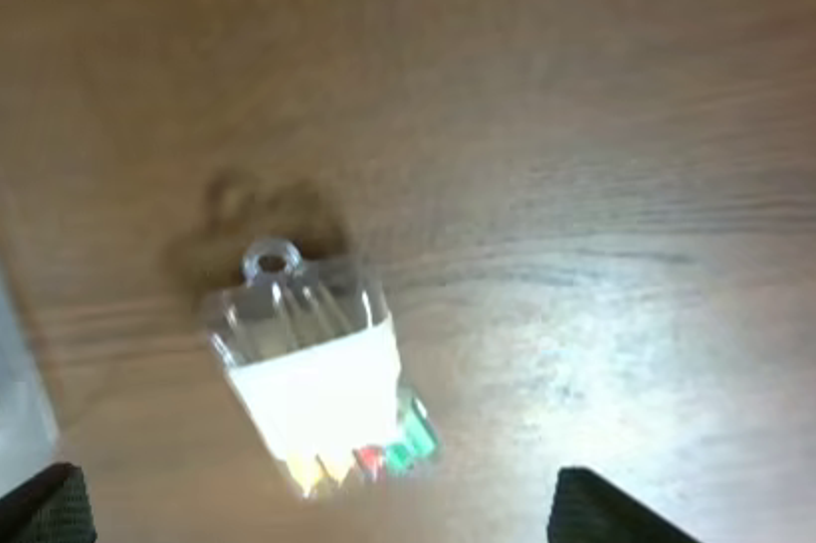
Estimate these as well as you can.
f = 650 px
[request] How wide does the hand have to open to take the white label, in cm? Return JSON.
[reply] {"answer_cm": 6.0}
